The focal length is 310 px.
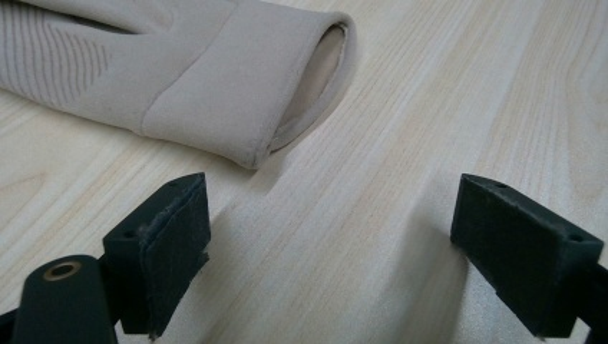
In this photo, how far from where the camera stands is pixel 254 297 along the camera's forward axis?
9.5 cm

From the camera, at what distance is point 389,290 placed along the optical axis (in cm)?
9.6

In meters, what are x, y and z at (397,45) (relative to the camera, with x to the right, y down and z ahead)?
(0.044, -0.060, 0.147)

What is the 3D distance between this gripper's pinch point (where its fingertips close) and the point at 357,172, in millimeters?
13

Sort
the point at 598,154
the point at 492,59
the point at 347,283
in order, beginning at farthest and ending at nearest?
1. the point at 492,59
2. the point at 598,154
3. the point at 347,283

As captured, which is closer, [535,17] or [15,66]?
[15,66]

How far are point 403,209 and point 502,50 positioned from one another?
99mm

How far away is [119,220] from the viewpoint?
0.105 m

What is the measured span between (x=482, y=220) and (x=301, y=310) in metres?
0.057

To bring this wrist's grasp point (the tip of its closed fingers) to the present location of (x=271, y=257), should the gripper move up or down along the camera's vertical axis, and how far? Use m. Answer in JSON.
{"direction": "down", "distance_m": 0.020}

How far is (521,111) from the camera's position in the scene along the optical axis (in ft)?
0.423

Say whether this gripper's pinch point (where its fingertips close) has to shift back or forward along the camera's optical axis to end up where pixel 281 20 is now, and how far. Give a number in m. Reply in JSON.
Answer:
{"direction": "forward", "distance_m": 0.024}

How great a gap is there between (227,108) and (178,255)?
5.9 cm

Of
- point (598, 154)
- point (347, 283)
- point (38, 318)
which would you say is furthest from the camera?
point (598, 154)

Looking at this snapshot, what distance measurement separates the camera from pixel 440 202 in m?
0.110

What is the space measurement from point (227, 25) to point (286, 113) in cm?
5.3

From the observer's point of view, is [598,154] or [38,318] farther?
[598,154]

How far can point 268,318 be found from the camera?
9.2 centimetres

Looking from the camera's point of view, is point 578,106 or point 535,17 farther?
point 535,17

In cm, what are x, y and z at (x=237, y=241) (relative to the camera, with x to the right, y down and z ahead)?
(-2.2, 2.3, 10.3)

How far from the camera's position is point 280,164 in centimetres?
11.7

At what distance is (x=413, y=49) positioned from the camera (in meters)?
0.146

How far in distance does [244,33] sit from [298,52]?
0.027 meters

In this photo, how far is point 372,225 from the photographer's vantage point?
0.106 meters

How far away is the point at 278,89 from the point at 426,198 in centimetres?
6.7

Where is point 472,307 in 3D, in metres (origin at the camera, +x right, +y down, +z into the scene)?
(0.051, 0.041, 0.094)

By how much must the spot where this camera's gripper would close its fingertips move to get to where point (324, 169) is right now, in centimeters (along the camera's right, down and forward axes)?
(-0.2, -0.8, 0.2)
